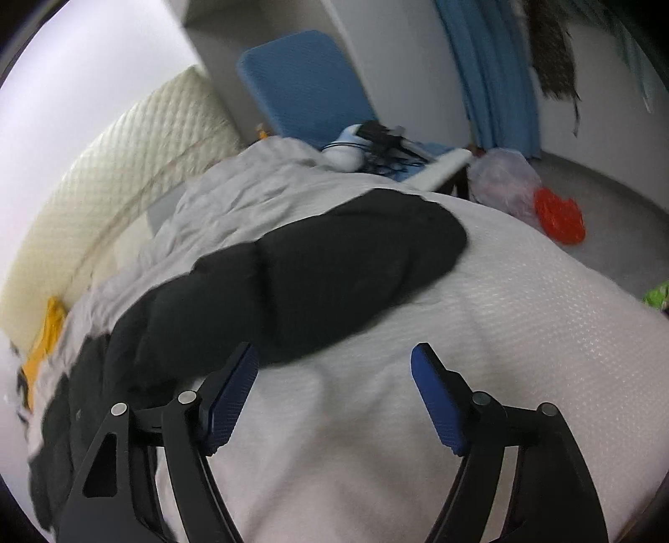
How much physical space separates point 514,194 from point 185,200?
1229mm

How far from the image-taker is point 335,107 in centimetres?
72.7

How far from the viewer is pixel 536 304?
0.507ft

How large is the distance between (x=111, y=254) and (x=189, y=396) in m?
0.92

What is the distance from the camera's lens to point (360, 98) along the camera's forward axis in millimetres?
756

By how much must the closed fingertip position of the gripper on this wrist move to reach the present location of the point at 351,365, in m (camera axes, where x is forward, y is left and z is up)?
(0.065, -0.014, -0.032)

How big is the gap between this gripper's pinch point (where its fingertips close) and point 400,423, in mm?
78

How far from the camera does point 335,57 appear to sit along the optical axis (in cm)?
63.5

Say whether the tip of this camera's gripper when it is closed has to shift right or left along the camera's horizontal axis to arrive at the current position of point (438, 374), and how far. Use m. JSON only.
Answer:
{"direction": "right", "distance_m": 0.039}

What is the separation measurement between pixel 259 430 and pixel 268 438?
0.01m

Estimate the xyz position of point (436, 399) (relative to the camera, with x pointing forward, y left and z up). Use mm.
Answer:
(82, -39, -45)

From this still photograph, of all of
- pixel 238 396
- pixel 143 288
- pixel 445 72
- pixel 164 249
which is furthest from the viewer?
pixel 445 72

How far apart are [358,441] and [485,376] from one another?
0.10 metres

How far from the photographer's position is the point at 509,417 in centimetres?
6.2

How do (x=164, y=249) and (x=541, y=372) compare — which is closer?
(x=541, y=372)

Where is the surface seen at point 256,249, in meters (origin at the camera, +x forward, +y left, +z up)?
(0.234, 0.071, 0.027)

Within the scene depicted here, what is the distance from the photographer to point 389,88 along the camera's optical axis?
80.5 cm

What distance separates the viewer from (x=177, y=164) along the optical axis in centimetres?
85.2

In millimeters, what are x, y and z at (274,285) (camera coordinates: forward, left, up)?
(212, 48, -6)

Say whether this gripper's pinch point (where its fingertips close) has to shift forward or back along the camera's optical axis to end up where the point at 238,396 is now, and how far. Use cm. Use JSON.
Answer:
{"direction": "back", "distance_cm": 4.0}

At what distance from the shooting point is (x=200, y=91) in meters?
0.76

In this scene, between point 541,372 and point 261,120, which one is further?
point 261,120

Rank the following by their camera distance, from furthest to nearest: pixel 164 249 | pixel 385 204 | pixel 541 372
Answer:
pixel 164 249 → pixel 385 204 → pixel 541 372

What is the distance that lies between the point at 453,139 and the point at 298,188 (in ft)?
3.87

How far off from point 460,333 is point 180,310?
0.24 m

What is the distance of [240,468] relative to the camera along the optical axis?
16.3cm

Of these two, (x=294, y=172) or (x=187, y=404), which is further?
(x=294, y=172)
